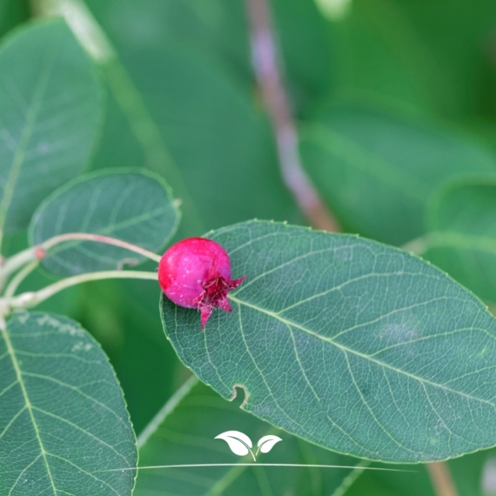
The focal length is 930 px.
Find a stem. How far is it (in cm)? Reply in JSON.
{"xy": [74, 281], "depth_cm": 11.3}
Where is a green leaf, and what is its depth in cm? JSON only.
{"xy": [104, 217], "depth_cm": 12.1}
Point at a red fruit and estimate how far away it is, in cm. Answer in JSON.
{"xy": [197, 276], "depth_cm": 10.2}
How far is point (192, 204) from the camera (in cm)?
18.0
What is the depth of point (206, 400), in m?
0.128
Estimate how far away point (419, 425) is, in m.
0.104
